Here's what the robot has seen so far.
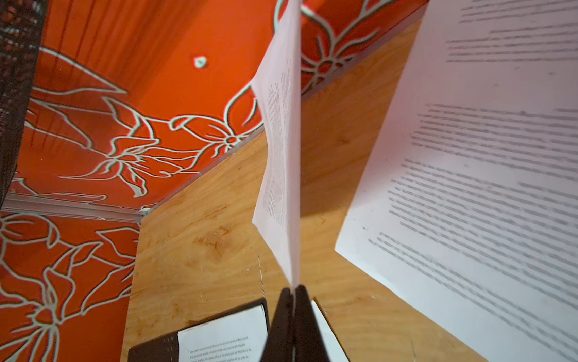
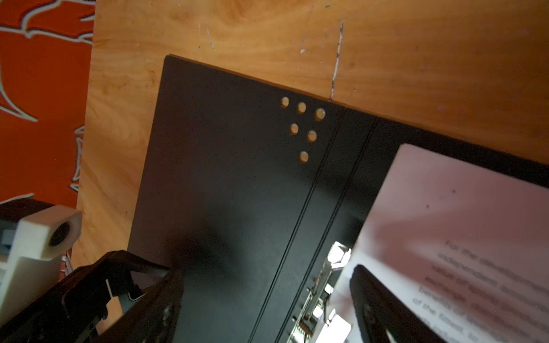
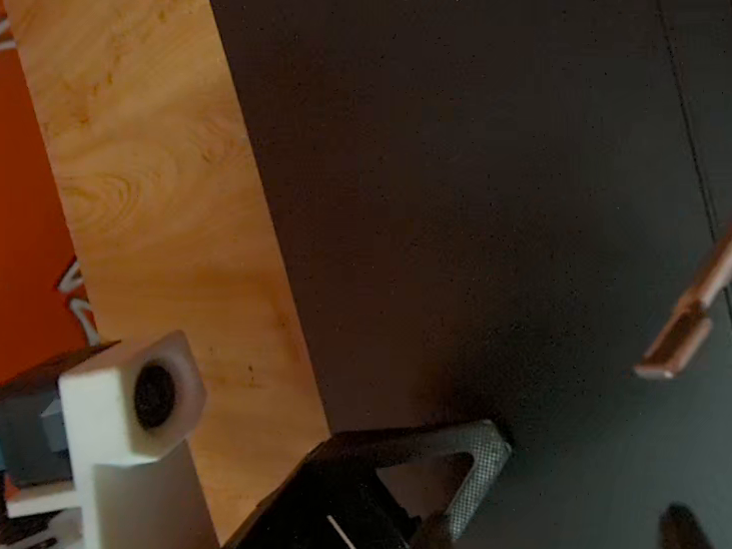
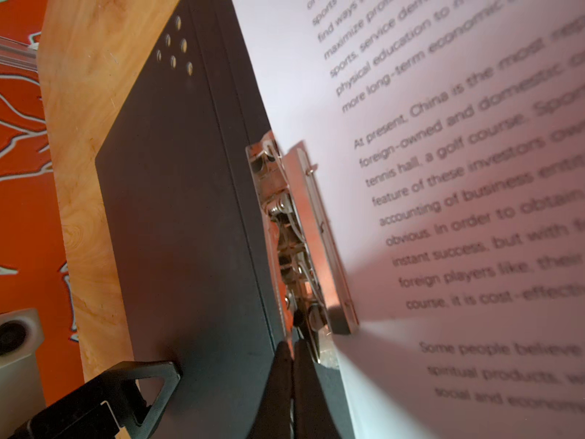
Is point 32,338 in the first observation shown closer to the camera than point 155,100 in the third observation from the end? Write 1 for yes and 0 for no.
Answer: 0
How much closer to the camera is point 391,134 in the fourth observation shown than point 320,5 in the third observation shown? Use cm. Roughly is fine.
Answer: 20
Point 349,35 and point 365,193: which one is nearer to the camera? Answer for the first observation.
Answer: point 365,193
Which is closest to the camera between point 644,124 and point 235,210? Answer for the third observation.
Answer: point 644,124
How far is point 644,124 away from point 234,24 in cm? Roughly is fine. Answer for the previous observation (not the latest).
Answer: 23
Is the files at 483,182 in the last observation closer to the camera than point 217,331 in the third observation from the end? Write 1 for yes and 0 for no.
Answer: 1
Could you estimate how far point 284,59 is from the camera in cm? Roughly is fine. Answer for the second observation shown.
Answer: 15
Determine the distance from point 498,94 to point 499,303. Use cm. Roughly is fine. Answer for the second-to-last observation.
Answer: 7
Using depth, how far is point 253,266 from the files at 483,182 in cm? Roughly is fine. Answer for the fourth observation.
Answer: 10
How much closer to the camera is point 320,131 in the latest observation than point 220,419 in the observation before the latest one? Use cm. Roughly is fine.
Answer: 39
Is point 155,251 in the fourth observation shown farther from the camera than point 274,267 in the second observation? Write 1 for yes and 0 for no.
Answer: 1
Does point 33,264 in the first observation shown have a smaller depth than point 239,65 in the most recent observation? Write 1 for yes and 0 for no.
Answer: 0
